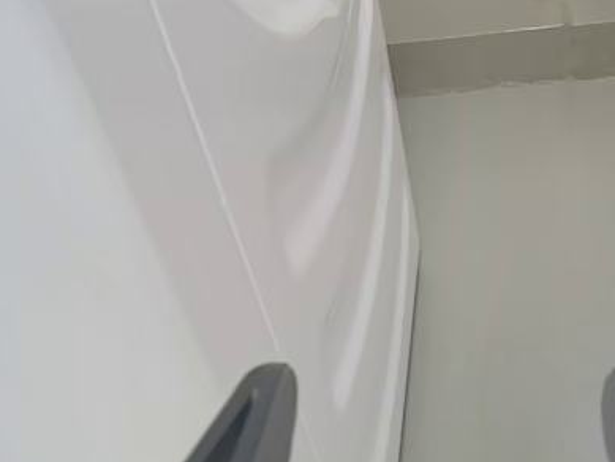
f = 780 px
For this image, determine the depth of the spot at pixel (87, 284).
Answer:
Approx. 213 millimeters
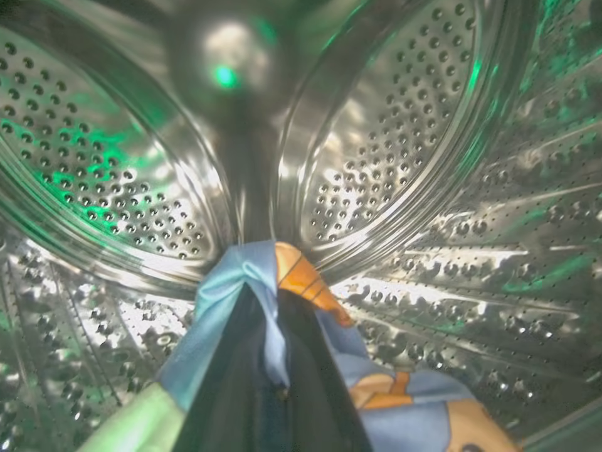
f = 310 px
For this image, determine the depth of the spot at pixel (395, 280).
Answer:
Approx. 341 millimeters
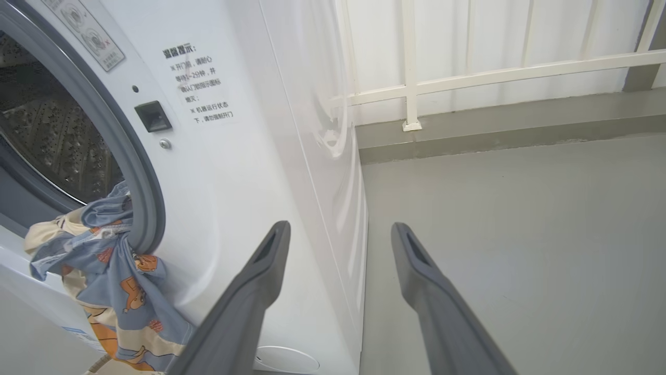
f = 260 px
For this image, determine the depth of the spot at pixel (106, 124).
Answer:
Approx. 196 millimeters
